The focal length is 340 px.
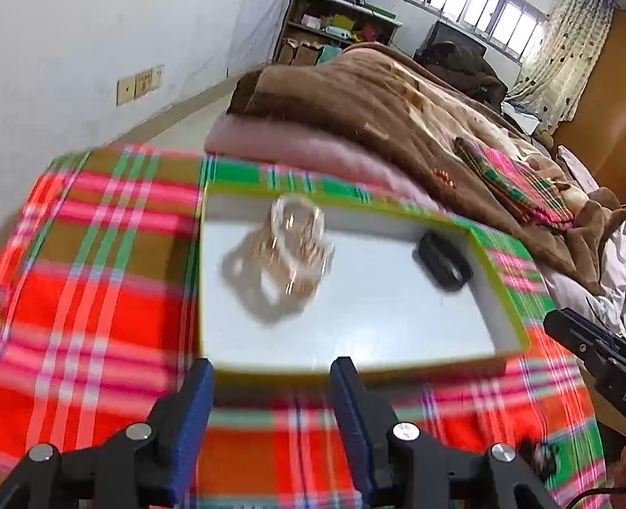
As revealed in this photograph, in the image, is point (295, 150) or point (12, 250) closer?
point (12, 250)

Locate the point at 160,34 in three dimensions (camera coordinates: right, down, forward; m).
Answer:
(-0.487, -0.768, 0.897)

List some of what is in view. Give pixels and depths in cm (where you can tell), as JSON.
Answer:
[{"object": "black band", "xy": [441, 261]}, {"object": "tray", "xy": [502, 297], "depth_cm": 29.6}, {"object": "plaid tabletop", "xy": [88, 297], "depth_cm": 17.7}]

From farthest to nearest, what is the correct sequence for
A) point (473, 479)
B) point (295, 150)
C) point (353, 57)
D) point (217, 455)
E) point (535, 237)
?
point (353, 57)
point (535, 237)
point (295, 150)
point (217, 455)
point (473, 479)

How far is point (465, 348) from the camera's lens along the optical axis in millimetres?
265

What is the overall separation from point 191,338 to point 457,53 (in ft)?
7.764

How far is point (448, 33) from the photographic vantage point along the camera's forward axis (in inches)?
76.06

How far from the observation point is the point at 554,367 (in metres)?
0.297

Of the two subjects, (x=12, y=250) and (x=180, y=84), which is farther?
(x=180, y=84)

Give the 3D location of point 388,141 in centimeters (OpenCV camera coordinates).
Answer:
(11.6, -16.9, 48.4)

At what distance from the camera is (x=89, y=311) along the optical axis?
0.171 meters

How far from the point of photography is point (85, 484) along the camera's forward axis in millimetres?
51

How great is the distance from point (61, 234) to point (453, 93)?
5.797 feet

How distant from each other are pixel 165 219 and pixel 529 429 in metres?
0.361

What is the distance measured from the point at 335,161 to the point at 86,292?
36.6 cm

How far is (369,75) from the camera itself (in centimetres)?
69.7

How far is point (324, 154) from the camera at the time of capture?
0.460 meters

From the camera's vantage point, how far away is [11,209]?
62.0 centimetres
